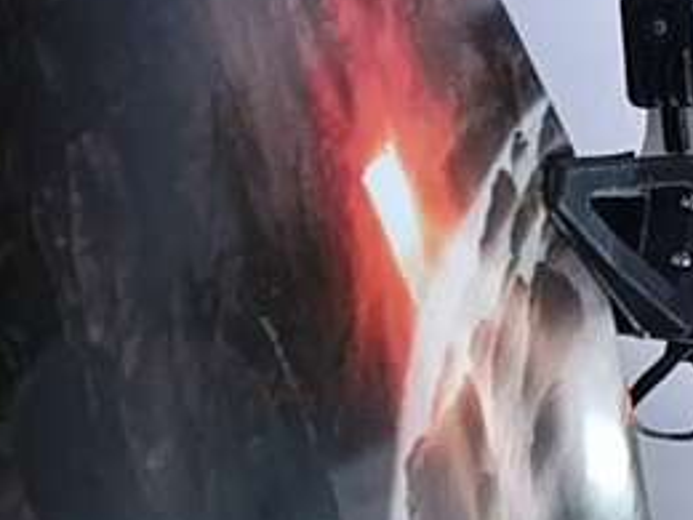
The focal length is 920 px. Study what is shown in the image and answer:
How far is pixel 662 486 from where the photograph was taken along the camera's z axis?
28.09 inches

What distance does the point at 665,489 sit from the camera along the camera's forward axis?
28.10 inches

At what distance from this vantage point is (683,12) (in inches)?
13.05

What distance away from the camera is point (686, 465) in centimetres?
70.8

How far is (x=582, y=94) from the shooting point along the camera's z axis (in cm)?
66.7
